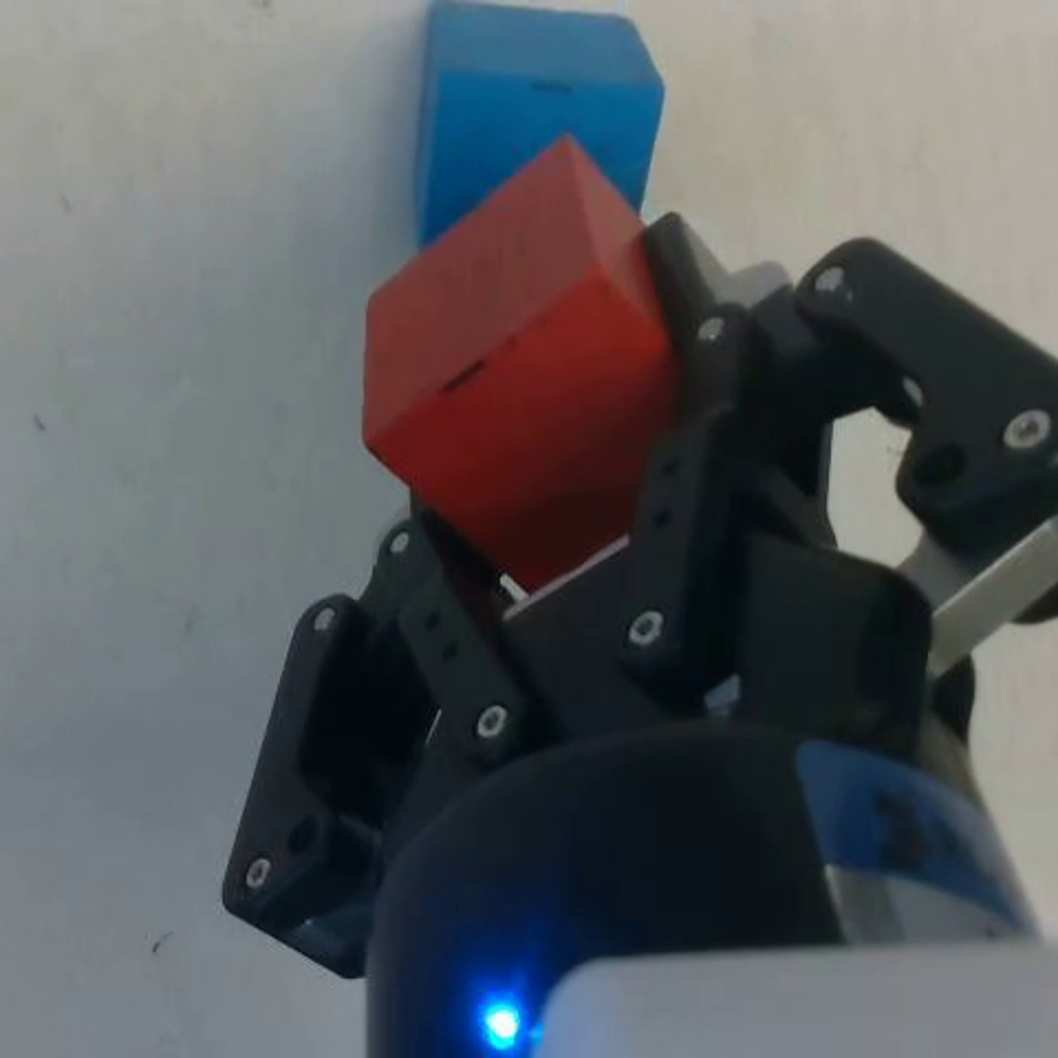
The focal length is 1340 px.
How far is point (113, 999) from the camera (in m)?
0.569
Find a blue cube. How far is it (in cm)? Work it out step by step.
Pixel: (519, 78)
Edge pixels: (422, 121), (653, 141)
Apparent size = √((653 − 422)² + (141 − 121)²) = 232 px
Real size ≈ 5.1 cm
Depth = focal length × real size ÷ apparent size = 1340 × 5.1 ÷ 232 = 29.5 cm
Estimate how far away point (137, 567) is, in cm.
42.8
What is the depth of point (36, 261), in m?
0.363
